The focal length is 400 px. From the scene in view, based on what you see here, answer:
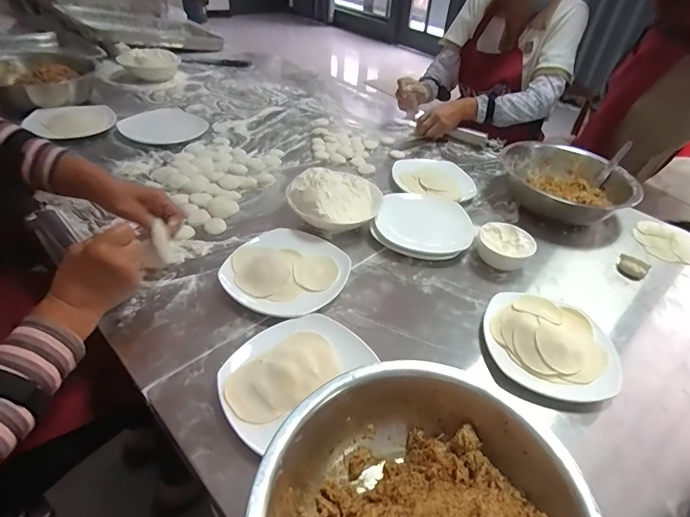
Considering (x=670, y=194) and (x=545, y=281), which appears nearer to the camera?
(x=545, y=281)

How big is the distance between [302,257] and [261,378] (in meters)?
0.216

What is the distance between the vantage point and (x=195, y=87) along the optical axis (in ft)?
4.084

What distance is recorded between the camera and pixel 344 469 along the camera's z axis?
0.414 meters

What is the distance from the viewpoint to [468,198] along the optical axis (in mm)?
831

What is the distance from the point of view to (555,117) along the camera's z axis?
1432 millimetres

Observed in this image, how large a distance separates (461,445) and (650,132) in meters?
1.072

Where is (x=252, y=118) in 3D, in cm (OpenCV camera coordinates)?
(-25.0, -38.3, 111.1)

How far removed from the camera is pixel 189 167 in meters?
0.861

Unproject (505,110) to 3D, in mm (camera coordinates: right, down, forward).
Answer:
(426, -392, 1033)

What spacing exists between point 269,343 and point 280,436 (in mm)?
171

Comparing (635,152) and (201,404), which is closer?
(201,404)

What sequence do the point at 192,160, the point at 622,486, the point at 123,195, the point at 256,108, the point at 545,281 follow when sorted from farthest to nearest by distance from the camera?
1. the point at 256,108
2. the point at 192,160
3. the point at 545,281
4. the point at 123,195
5. the point at 622,486

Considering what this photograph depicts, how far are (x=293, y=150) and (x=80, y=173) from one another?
49.0 centimetres

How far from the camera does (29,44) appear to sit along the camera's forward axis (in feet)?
4.388

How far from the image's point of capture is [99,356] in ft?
1.937

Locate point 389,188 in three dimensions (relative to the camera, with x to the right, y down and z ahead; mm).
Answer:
(100, -154, 877)

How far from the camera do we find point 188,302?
1.913 ft

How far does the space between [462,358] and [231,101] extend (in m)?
1.001

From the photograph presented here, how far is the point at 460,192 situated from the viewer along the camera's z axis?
827mm

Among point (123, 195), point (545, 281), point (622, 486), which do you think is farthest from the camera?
point (545, 281)

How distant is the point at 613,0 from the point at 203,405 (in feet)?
3.898

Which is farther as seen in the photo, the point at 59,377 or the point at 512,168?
the point at 512,168
